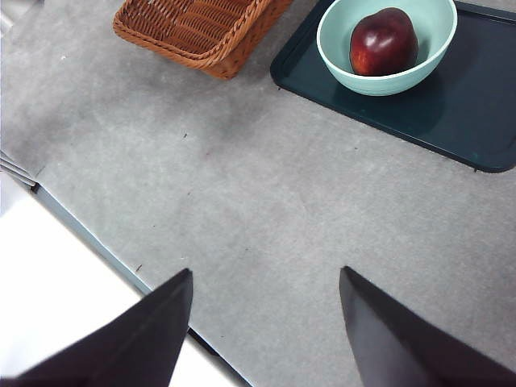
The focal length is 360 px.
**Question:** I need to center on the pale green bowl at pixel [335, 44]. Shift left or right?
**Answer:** right

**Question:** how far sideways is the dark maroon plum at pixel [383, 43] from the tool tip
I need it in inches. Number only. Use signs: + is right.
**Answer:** 4.1

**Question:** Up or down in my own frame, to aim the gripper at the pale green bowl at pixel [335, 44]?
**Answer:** up

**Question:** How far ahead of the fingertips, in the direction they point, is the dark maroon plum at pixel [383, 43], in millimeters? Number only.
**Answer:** 244

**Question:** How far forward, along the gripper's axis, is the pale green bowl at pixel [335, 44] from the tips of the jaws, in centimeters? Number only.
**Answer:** 29.2

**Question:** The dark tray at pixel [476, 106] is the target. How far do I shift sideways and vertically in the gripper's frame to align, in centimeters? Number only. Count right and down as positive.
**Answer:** 19.1, -2.6

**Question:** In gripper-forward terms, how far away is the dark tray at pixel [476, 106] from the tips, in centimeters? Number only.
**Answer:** 23.1

